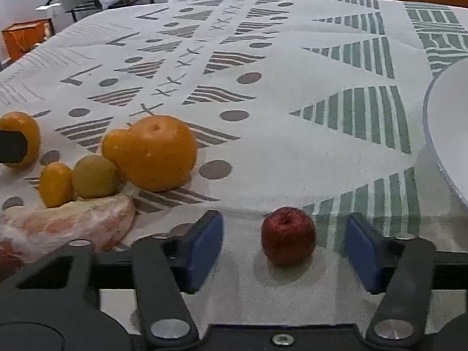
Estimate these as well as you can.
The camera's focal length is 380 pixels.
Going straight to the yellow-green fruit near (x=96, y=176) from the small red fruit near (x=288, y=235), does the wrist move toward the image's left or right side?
Left
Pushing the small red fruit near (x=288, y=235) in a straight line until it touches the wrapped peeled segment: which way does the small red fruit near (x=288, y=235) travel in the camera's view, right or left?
Left
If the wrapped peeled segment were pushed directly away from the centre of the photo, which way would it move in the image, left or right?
Left
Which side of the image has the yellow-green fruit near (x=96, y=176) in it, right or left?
Left
